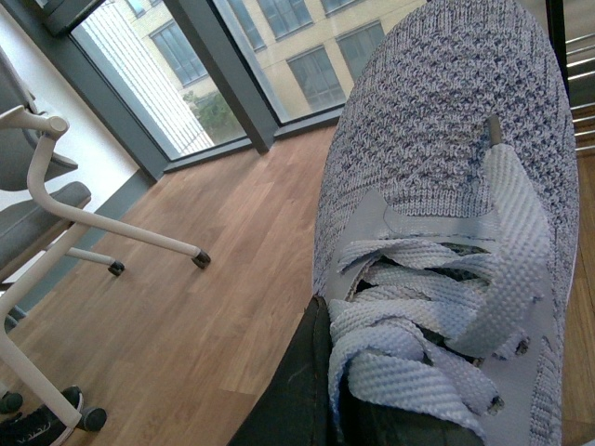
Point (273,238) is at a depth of 112 cm.
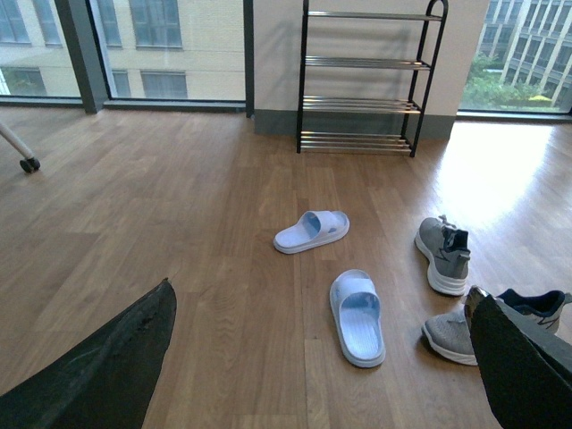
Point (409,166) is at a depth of 143 cm.
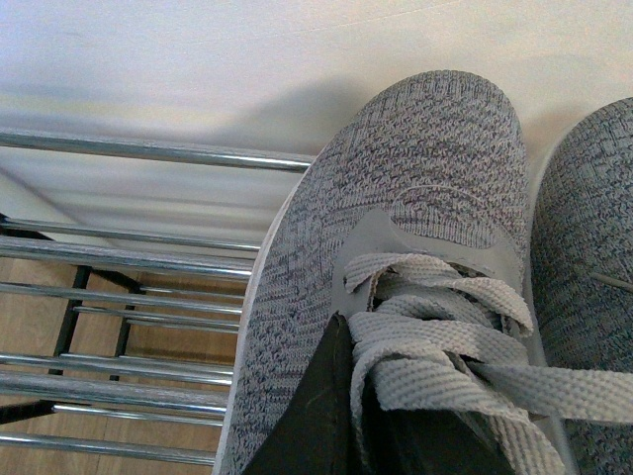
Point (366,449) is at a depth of 6 cm.
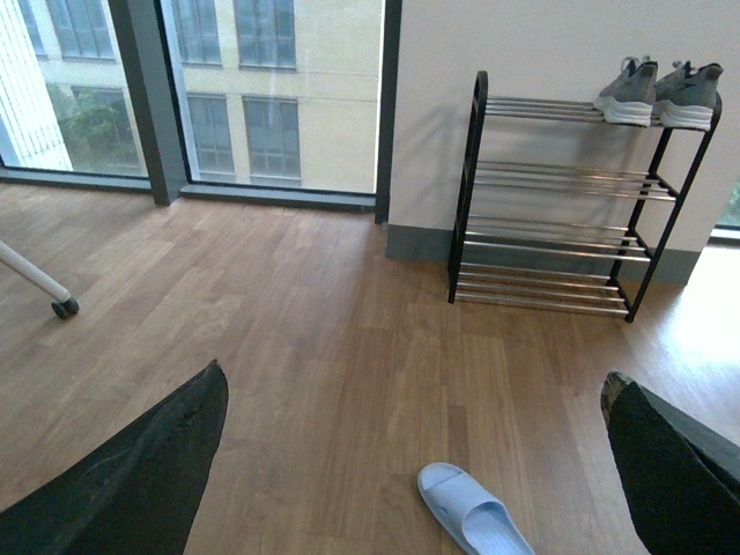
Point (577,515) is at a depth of 72 cm.
